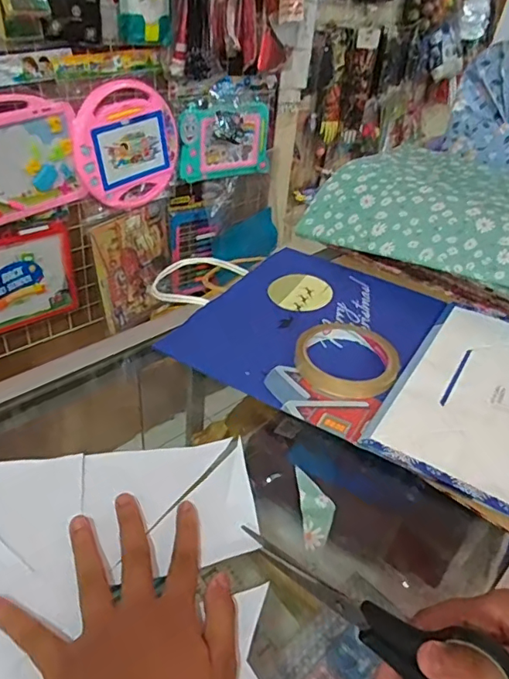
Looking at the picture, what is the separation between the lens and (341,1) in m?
1.75

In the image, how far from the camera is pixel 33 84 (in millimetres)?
1019

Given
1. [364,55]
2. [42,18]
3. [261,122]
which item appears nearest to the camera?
[42,18]

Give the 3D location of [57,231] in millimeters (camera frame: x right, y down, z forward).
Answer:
(-460, -252, 1214)

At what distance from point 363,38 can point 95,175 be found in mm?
1227

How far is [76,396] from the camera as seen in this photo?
1.43 metres

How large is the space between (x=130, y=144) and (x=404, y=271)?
827 mm

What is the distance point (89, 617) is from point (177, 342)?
24.9cm

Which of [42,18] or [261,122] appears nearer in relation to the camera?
[42,18]

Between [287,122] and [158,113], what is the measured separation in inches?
20.28

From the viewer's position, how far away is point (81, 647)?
25.3 cm

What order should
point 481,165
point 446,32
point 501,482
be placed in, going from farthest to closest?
point 446,32, point 481,165, point 501,482

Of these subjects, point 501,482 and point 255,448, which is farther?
point 255,448

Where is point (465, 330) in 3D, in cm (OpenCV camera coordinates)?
(21.3, -0.9, 52.5)

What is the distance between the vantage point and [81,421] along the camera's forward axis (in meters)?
1.45

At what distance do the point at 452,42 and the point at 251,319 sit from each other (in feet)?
7.34

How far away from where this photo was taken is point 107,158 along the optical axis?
3.865 feet

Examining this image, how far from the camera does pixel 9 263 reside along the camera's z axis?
46.04 inches

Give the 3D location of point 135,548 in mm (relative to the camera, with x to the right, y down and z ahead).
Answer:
(-70, 123, 305)

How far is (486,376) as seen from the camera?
0.47 meters

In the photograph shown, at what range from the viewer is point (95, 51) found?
42.07 inches

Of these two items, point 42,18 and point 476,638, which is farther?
point 42,18

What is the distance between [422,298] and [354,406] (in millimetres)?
208
